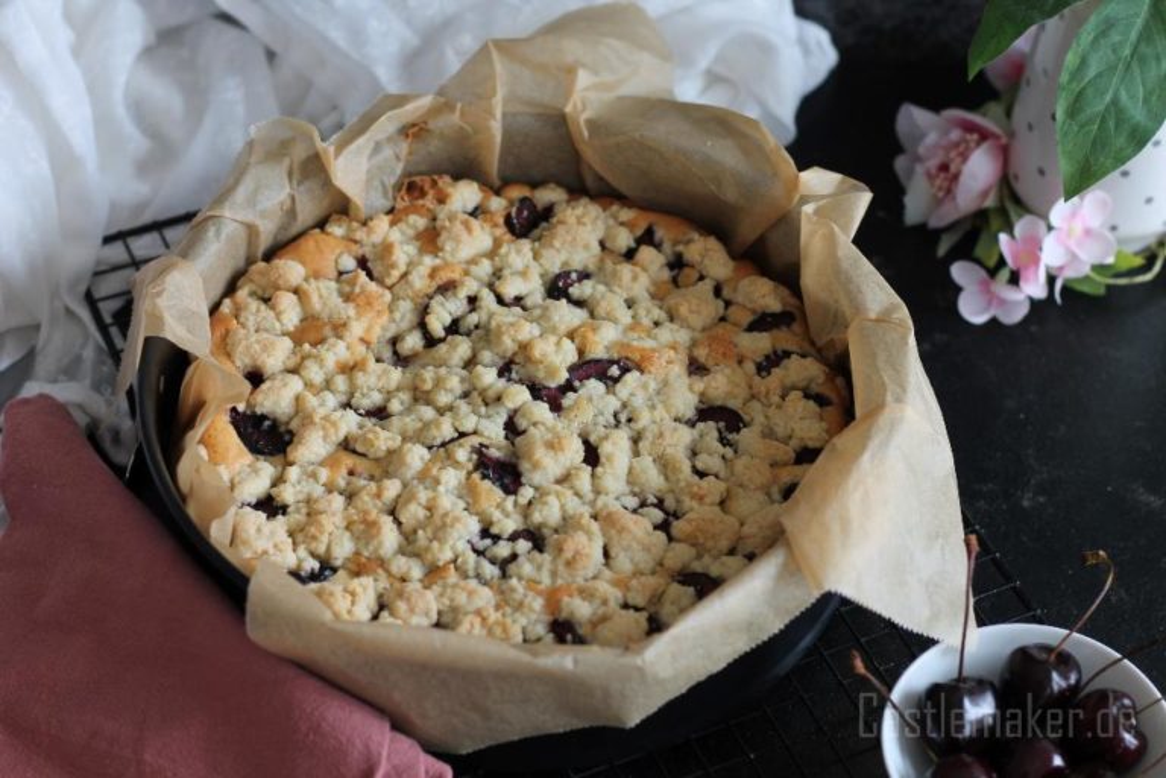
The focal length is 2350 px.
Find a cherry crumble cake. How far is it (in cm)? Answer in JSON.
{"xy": [513, 414], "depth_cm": 89.2}
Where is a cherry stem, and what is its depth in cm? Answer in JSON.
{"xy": [967, 591], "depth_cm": 80.0}
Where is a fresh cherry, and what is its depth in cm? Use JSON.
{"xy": [961, 695], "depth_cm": 80.1}
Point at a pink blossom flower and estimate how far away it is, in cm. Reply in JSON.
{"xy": [946, 163], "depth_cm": 105.5}
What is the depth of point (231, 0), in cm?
104.2
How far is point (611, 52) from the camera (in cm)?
97.6
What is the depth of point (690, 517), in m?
0.855
